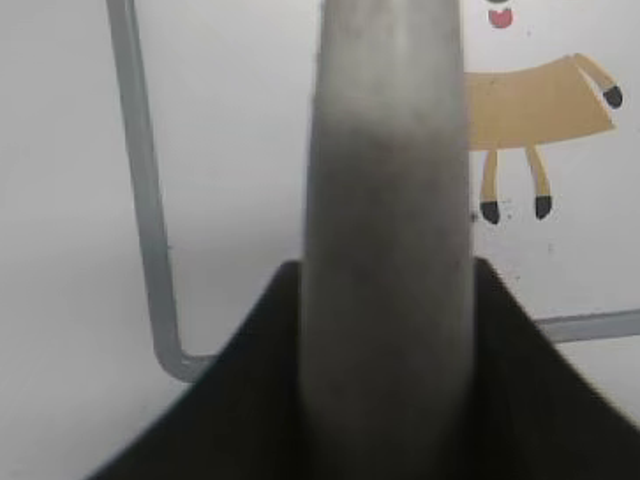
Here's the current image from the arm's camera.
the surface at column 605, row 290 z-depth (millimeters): 258
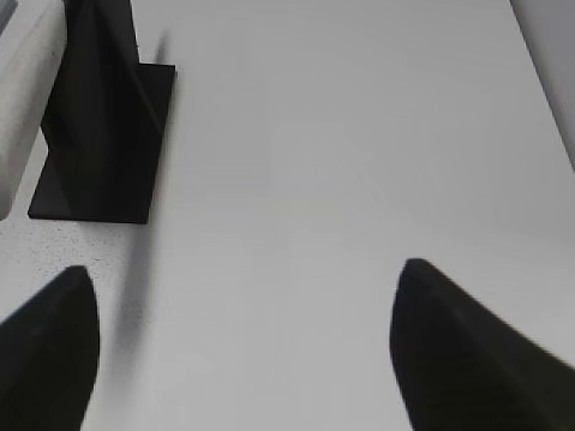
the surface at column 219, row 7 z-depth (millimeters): 528
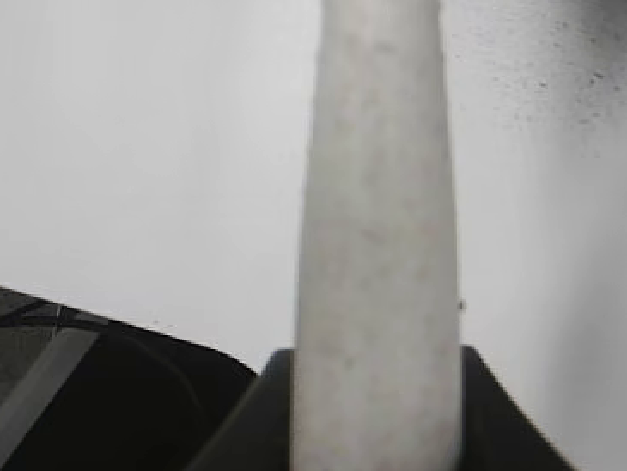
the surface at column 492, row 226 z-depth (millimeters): 295
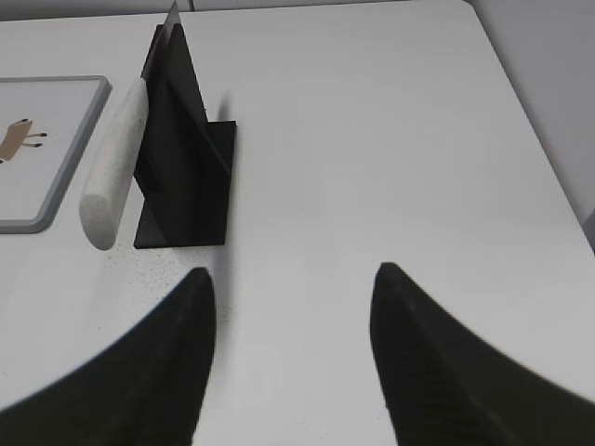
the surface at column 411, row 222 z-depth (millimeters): 399
